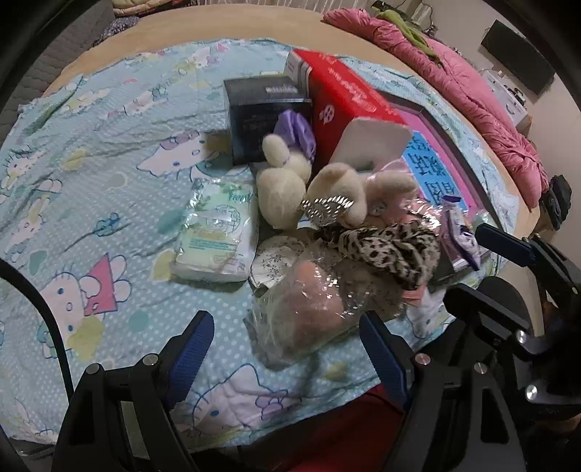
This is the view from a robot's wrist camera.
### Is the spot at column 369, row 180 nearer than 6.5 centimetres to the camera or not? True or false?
false

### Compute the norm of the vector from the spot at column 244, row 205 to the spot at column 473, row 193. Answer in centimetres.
39.4 centimetres

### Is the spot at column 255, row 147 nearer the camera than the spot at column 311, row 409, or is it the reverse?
the spot at column 311, row 409

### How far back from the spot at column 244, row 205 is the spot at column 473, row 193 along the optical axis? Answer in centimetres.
12.8 centimetres

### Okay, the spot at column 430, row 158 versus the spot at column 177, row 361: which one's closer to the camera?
the spot at column 177, row 361

